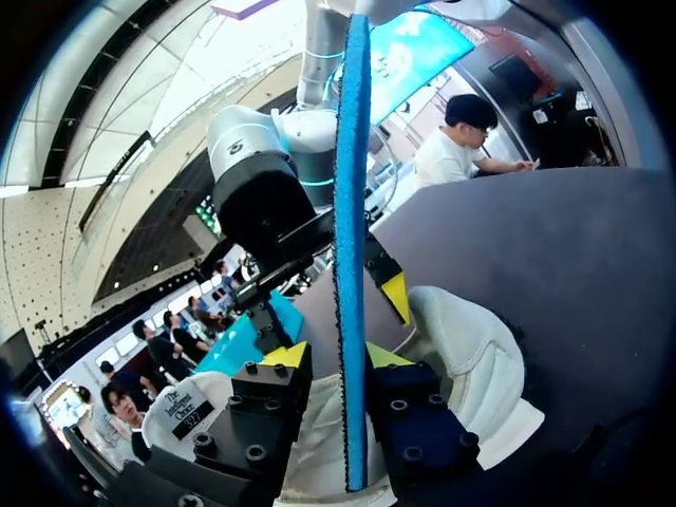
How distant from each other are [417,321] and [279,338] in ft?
0.356

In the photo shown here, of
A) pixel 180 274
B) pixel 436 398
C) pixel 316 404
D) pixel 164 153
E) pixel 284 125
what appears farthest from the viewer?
pixel 180 274

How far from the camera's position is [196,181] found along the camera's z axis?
5.142 meters

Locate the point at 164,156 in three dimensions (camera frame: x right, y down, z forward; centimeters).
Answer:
(-419.2, -247.5, 382.0)

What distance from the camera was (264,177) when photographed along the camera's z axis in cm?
13.2

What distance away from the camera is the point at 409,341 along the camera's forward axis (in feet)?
0.409

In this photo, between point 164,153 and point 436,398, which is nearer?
point 436,398

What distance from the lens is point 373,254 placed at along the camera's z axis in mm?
171

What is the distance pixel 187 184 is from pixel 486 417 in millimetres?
6787

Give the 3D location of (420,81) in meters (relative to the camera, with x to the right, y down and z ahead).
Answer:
(0.564, -1.177, 1.065)

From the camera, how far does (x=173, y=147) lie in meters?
3.861

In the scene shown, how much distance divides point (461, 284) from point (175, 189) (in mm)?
6701

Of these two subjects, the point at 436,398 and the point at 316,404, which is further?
the point at 316,404

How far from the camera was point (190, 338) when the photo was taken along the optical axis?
6.790 feet

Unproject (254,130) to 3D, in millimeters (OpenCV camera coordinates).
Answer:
(-95, -148, 216)

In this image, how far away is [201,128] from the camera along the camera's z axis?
408.9 centimetres

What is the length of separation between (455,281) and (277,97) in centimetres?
657.2

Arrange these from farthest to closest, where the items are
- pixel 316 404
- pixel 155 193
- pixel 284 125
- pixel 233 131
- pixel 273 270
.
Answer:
pixel 155 193 > pixel 284 125 > pixel 233 131 > pixel 273 270 > pixel 316 404

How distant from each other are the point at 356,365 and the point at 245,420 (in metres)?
0.044

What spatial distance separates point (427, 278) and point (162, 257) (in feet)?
26.485

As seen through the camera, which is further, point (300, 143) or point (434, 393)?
point (300, 143)

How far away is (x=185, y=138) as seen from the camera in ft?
12.998

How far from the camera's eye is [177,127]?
141.94 inches
